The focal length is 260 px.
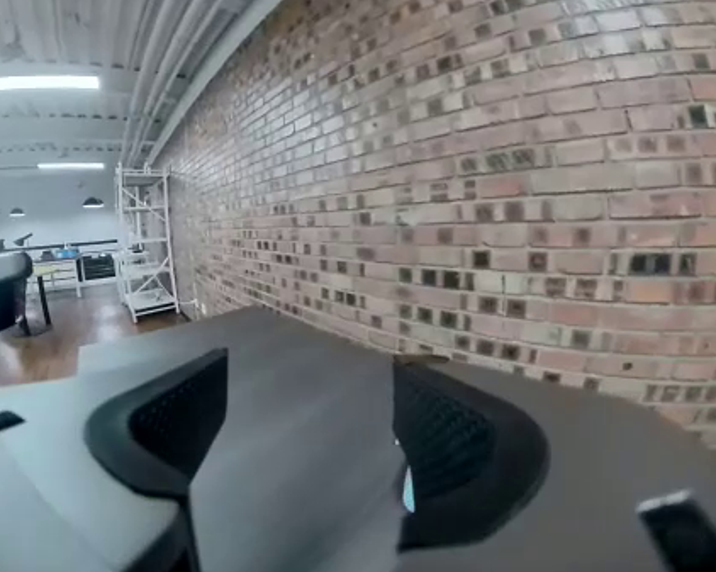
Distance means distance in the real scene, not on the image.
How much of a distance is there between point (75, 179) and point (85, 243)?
1292mm

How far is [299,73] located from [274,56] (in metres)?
0.29

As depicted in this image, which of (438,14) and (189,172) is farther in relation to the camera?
(189,172)

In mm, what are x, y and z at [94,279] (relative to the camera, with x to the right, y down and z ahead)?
(-4948, 170, 3312)

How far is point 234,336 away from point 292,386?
39.6 centimetres

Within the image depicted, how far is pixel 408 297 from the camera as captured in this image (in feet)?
2.74

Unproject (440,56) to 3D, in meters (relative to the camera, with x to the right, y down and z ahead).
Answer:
(0.273, -0.632, 0.543)

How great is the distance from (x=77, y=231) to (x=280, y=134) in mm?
5266

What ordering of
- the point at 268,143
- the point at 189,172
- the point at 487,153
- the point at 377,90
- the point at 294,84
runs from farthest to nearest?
the point at 189,172, the point at 268,143, the point at 294,84, the point at 377,90, the point at 487,153

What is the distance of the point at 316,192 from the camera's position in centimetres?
96.9

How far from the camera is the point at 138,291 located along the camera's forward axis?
9.130 ft

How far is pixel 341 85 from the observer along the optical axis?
75.7cm

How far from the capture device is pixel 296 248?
1.13 meters

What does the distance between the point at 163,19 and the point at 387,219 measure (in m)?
1.89

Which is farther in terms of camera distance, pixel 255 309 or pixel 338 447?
pixel 255 309

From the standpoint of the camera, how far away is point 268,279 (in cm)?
133.4

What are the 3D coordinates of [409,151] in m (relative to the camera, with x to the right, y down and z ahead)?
(0.169, -0.393, 0.697)

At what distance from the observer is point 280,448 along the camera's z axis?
1.527ft

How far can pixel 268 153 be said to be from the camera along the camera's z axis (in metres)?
1.10

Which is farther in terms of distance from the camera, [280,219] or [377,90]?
[280,219]

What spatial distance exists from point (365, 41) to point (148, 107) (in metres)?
2.81

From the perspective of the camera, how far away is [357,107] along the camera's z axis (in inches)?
29.54

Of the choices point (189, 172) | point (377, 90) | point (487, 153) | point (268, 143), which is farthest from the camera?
point (189, 172)
